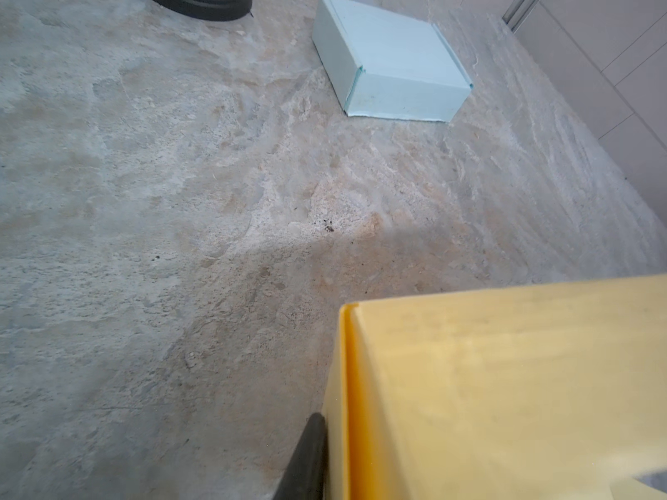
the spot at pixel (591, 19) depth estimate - 554 millimeters.
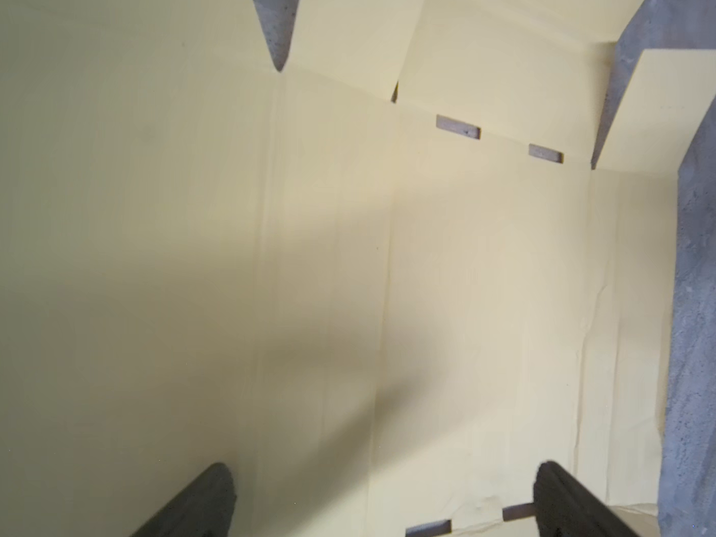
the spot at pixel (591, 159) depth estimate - 157 millimeters.
